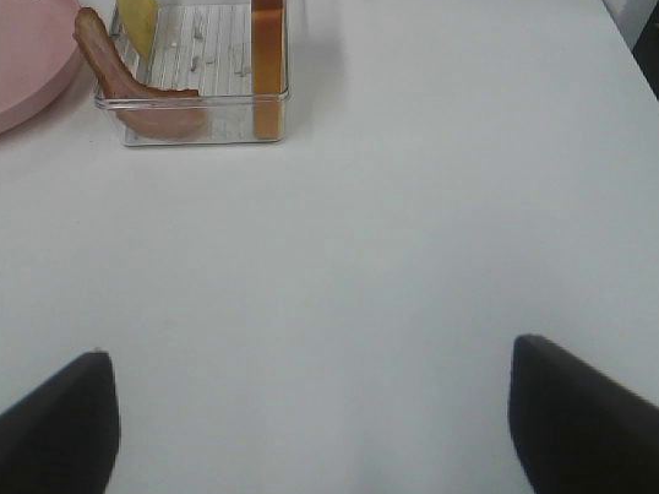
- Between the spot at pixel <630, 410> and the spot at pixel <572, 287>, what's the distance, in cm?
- Best guess: 32 cm.
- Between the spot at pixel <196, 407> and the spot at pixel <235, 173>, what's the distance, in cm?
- Best guess: 17 cm.
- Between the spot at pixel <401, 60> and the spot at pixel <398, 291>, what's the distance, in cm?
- Best guess: 22 cm.
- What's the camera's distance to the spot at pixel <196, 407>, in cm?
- It's about 34 cm away.
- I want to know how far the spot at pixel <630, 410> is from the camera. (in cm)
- Looks like 9 cm.
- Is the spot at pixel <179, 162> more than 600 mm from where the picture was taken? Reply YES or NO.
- NO
